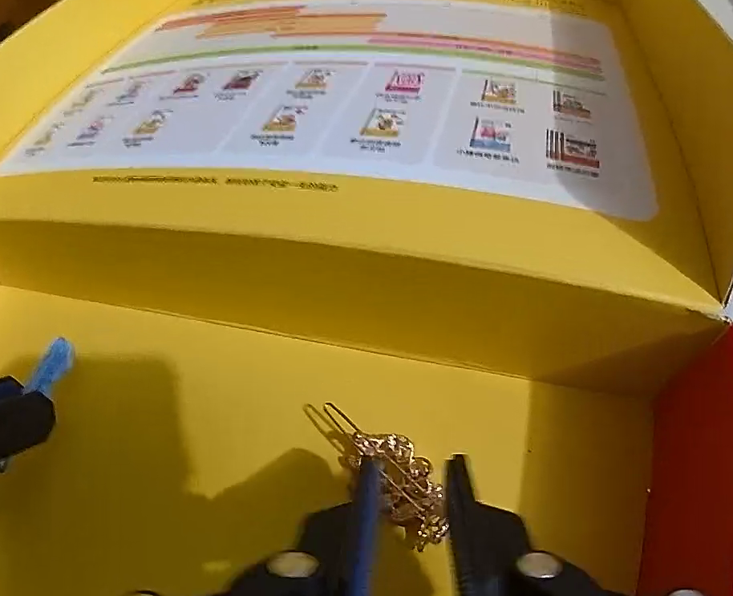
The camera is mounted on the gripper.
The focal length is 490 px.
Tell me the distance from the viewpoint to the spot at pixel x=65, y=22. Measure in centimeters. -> 22 cm or so.
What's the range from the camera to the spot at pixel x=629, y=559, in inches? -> It's 5 in away.
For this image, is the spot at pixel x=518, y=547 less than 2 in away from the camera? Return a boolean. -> false
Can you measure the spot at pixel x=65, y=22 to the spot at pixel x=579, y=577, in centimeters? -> ~34 cm
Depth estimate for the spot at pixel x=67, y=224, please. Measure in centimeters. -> 15 cm, roughly.
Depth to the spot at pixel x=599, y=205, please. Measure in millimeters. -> 127 mm or so.
